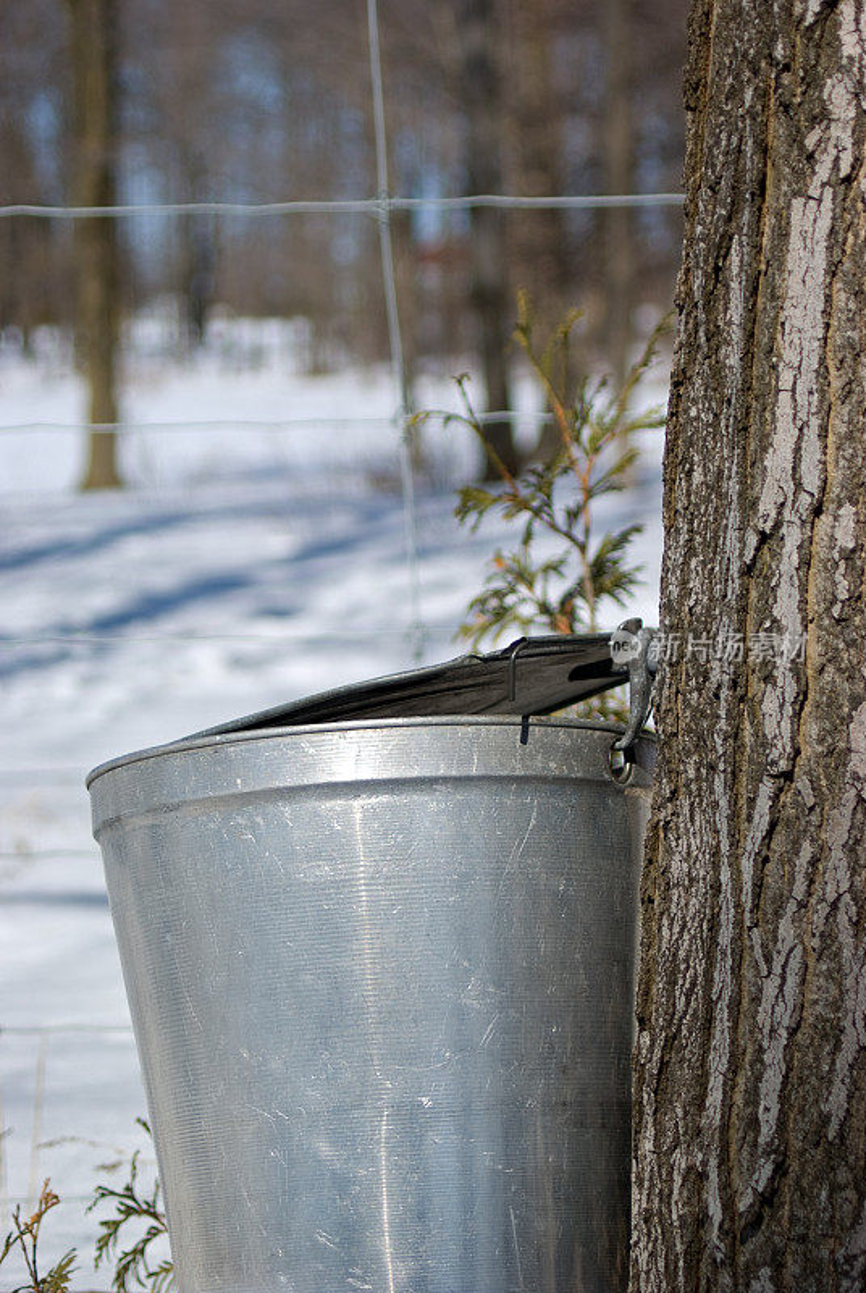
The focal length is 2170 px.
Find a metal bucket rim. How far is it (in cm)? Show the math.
Position in the image: (357, 724)
Opposite edges: (91, 773), (653, 734)
Apparent size = √((653 - 91)² + (773 - 734)²) = 563 px
Actual size ≈ 26.1 cm
Depth = focal length × actual size / apparent size = 2170 × 26.1 / 563 = 100.6 cm
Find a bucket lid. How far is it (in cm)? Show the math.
Position in the image: (467, 686)
Opposite edges: (196, 734), (626, 657)
Apparent size = √((626 - 196)² + (734 - 657)²) = 437 px
Actual size ≈ 21.7 cm
Depth = focal length × actual size / apparent size = 2170 × 21.7 / 437 = 107.8 cm
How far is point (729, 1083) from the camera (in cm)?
93.0
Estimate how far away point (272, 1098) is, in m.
0.996
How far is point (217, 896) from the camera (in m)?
1.006
